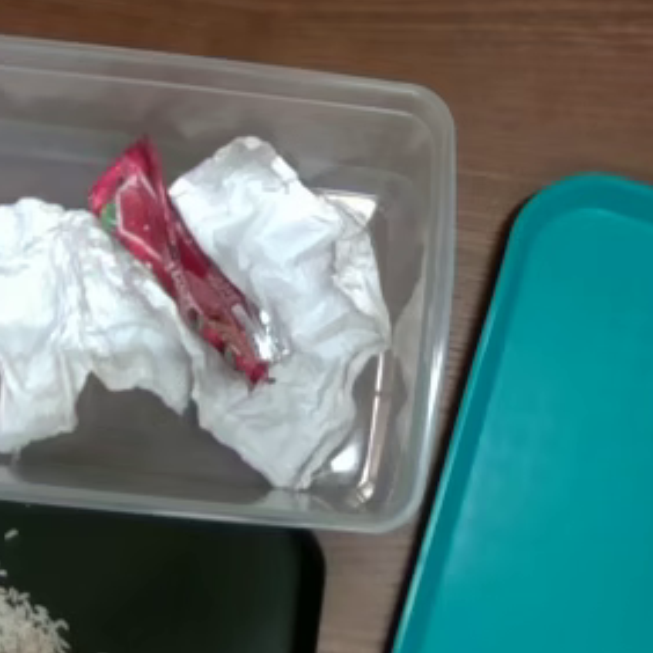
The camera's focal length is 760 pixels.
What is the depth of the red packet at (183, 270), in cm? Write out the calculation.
Actual span: about 12.7 cm
Edge pixels: (113, 166), (258, 381)
Span in the image = sqrt((258 - 113)^2 + (381 - 166)^2) = 259 px
Distance = focal length * actual span / span in the image = 760 * 12.7 / 259 = 37.3 cm
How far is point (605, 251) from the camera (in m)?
0.413
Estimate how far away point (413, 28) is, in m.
0.424
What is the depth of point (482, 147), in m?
0.419
